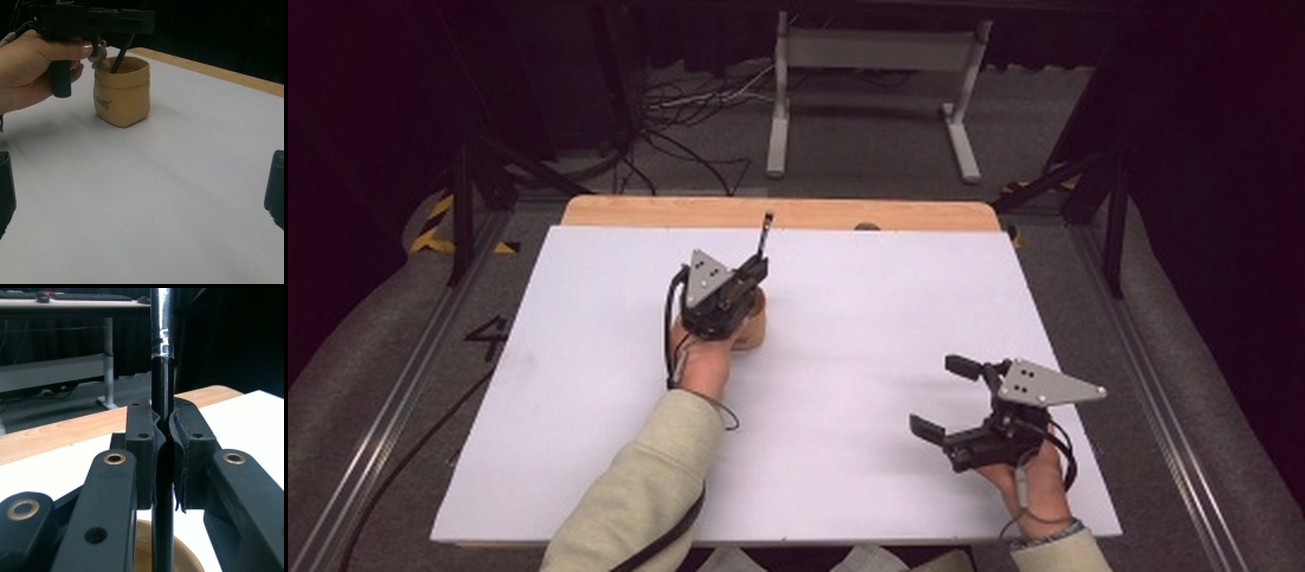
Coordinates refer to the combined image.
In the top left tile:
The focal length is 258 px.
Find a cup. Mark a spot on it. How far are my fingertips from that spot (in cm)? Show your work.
Where the fingertips would meet: pixel (135, 157), depth ≈ 11.2 cm
Cup: pixel (122, 90), depth ≈ 32.7 cm
Ahead = object depth - fingertip depth = 32.7 - 11.2 = 21.5 cm
Right of the fingertips ≈ 0.0 cm
Down from the fingertips ≈ -7.2 cm
Distance = √(ahead² + right² + down²) = √(21.5² + 0.0² + (-7.2)²) = 22.7 cm
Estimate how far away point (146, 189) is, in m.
0.259
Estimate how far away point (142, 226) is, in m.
0.223
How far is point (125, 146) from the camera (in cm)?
32.3
